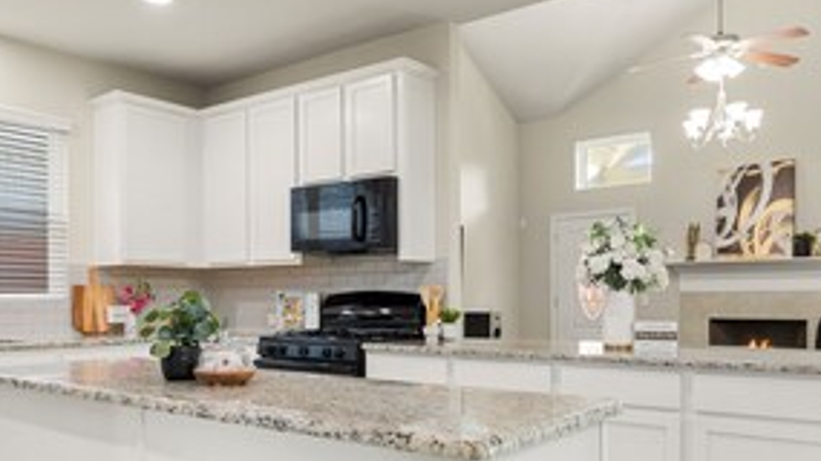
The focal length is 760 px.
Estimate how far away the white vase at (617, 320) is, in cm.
343.6
